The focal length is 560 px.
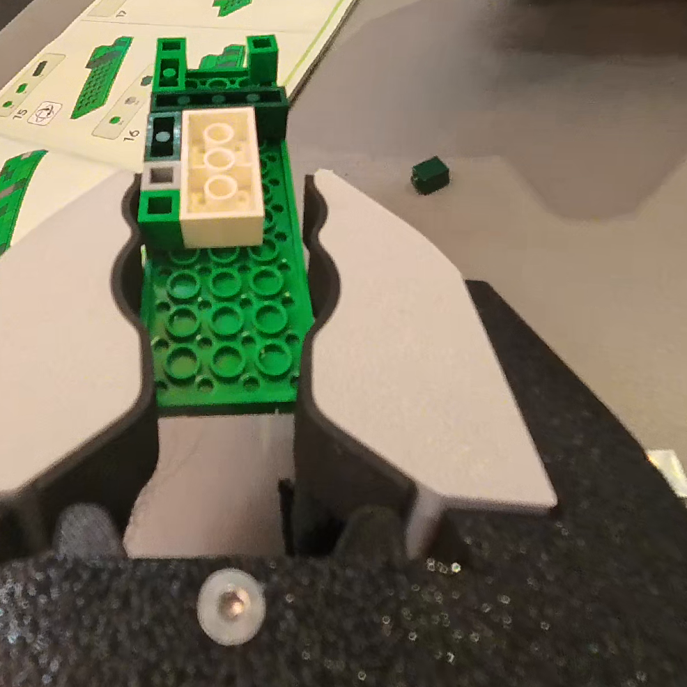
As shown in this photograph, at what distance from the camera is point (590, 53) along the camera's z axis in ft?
0.721

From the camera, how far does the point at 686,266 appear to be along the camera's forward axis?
0.178 metres

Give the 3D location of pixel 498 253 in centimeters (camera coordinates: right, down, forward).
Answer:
(4.6, -3.1, 18.7)

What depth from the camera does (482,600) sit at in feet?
0.198

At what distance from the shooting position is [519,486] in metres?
0.074

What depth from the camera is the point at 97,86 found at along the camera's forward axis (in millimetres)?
255

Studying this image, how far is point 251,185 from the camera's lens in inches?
4.23

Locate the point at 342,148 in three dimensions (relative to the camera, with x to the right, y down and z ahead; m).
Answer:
(-0.001, -0.079, 0.215)

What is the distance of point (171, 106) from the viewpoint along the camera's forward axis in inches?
4.49

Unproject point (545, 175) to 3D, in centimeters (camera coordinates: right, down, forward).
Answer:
(6.6, -6.0, 19.8)

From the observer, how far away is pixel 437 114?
216 millimetres

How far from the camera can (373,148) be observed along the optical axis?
0.700 feet
